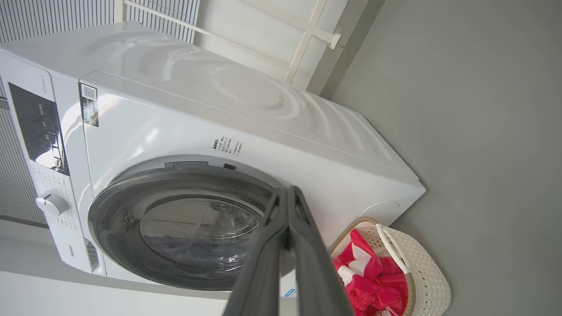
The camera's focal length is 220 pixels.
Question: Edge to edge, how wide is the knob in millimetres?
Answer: Looks like 53 mm.

